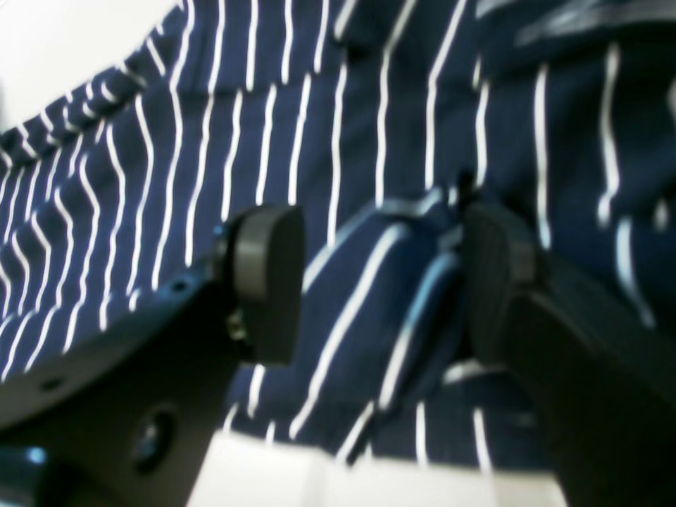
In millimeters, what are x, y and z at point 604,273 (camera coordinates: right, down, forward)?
(104, 8, 140)

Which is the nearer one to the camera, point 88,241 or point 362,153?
point 362,153

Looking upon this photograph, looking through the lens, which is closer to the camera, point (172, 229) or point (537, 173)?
point (537, 173)

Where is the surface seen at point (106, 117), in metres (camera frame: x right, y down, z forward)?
(-0.179, -0.106, 0.321)

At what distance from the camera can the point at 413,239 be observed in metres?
0.174

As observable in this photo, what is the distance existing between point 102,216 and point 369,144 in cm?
21.5

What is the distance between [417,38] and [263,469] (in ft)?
0.798

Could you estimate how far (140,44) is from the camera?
31.6cm

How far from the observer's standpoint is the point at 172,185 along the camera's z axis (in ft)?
0.899

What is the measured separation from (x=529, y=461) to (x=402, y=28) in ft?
0.717

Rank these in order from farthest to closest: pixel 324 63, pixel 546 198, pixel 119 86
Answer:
pixel 119 86
pixel 324 63
pixel 546 198

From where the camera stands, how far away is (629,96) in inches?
5.85

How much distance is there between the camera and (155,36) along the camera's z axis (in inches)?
12.03

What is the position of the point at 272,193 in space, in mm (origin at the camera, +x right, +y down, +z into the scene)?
(-37, -35, 230)

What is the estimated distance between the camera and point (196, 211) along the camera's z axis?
0.259 m

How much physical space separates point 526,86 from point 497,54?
2.3 centimetres

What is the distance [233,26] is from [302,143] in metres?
0.110

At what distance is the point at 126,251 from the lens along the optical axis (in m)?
0.285

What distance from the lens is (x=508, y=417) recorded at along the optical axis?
0.151 meters

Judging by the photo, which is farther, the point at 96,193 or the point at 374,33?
the point at 96,193

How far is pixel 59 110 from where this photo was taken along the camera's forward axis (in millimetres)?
347

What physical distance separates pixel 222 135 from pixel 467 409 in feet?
0.714

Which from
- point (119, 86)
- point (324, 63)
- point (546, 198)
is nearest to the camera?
point (546, 198)
